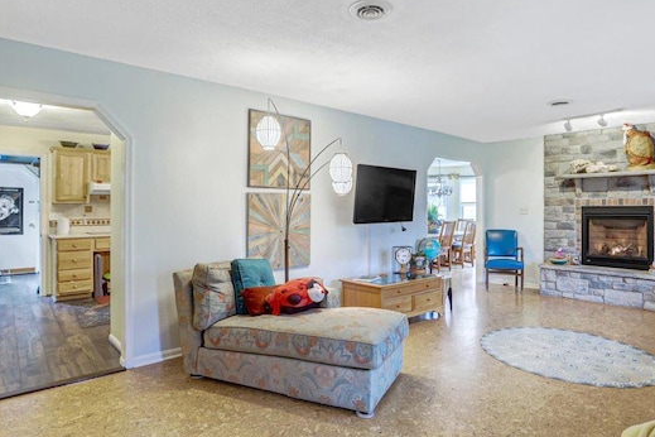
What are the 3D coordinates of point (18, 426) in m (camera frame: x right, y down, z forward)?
(-1.81, 1.21, 2.48)

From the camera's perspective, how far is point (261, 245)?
409cm

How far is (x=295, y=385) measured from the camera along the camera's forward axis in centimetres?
270

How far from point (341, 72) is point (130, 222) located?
2121 millimetres

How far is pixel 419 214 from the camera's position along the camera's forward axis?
5810 mm

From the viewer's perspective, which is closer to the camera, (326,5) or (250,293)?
(326,5)

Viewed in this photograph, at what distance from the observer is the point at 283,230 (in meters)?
4.26

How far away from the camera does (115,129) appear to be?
331 cm

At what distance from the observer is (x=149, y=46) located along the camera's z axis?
2957 millimetres

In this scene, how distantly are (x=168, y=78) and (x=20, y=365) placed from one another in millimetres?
2630

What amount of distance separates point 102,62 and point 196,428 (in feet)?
8.99

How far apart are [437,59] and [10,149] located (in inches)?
222

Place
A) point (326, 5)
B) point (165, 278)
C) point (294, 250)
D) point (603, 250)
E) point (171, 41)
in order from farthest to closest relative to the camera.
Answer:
1. point (603, 250)
2. point (294, 250)
3. point (165, 278)
4. point (171, 41)
5. point (326, 5)

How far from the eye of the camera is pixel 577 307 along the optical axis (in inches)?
207

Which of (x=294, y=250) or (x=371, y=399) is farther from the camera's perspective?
(x=294, y=250)

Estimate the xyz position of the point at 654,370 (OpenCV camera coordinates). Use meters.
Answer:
(2.58, 1.20, 3.17)

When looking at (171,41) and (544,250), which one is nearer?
(171,41)

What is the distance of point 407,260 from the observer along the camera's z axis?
16.2 ft

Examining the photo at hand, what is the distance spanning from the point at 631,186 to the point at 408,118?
3335 mm

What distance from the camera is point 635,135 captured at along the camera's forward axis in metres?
5.33

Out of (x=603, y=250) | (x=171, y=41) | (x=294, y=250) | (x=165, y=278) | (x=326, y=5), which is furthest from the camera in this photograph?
(x=603, y=250)

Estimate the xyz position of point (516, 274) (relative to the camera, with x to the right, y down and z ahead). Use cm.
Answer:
(292, 86, 623)

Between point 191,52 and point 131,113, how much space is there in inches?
29.3
